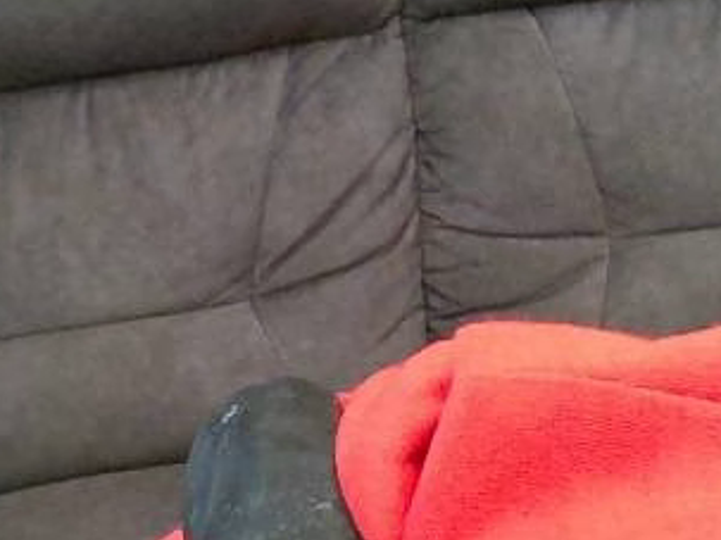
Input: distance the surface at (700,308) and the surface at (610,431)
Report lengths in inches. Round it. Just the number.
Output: 30
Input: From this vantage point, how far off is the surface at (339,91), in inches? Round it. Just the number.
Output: 30
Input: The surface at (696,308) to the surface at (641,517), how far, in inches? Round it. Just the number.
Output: 30
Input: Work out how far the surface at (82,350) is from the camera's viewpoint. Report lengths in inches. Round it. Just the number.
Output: 29
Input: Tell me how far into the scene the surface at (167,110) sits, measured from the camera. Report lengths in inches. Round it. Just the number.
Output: 30
